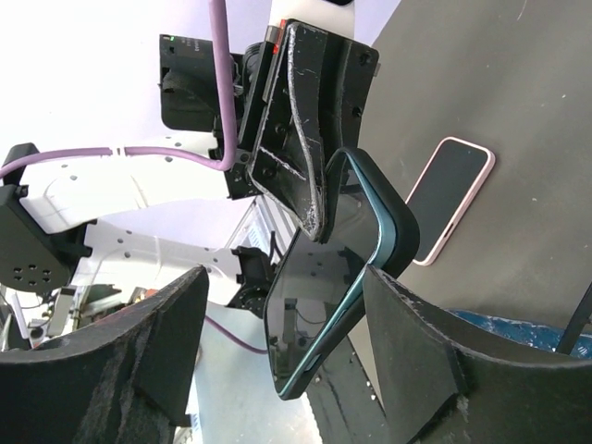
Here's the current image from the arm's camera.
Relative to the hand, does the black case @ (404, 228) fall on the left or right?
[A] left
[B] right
[B]
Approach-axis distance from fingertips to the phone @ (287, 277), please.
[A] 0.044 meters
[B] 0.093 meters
[A]
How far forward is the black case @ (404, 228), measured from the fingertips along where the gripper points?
0.008 meters
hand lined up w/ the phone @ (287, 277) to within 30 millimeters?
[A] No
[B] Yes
[A]
